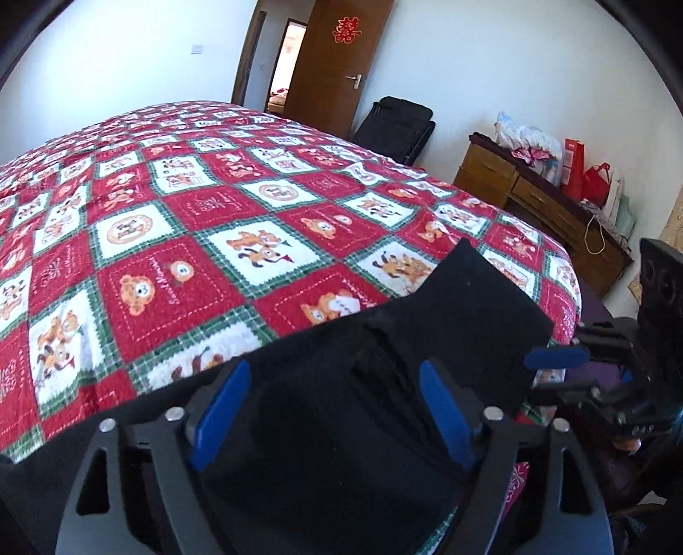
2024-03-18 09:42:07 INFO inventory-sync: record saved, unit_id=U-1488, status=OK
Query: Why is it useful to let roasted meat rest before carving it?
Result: Resting helps the meat hold on to its juices when it is cut.
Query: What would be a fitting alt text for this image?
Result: Robotic grippers with blue pads work beside black fabric on a colourful bed in a bedroom.
Query: Tell me the distance from the viewpoint to the wooden dresser at (534,200). Use a full sentence.
Result: From the lens, the wooden dresser at (534,200) is about 1.037 meters away.
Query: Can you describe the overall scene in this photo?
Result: A bedroom is seen over a bed covered with a red, white and green patchwork-style cover printed with cartoon animals, with black fabric lying on it in front. Dark gripper jaws with blue pads reach in from the bottom, and another dark device is at the right. In the background are white walls, an open brown door, a black seat and a wooden piece of furniture with items on top.
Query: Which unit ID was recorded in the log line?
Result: U-1488
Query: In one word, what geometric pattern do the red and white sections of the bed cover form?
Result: Checkered
